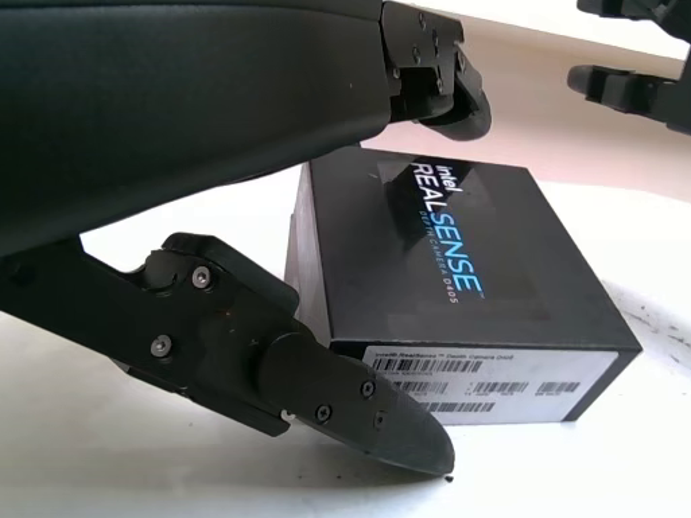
Query: Distance from camera: which is greater, the point at x=53, y=459 or the point at x=54, y=367? Tell me briefly.
Result: The point at x=54, y=367, by depth.
Query: How long would a straight line from the point at x=54, y=367 to the point at x=496, y=474 be? Tell me briefly.
Result: Around 14.1 cm.
Query: Please tell me the depth of the point at x=291, y=503 as seen from the camera. Tell me briefly.
Result: Close to 13.5 cm.
Query: Checking: how far is the point at x=198, y=489 from my camera right now? Answer in a sentence.
Result: The camera is 13.5 cm from the point at x=198, y=489.
Query: Along the viewing direction, how far away is the point at x=0, y=452? Tell me briefly.
Result: Around 13.5 cm.
Query: Let me know the depth of the point at x=307, y=471. Answer in a sentence.
Result: It's about 14.5 cm away.
Query: The point at x=496, y=474 — depth? Tell me briefly.
Result: Looks like 15.4 cm.
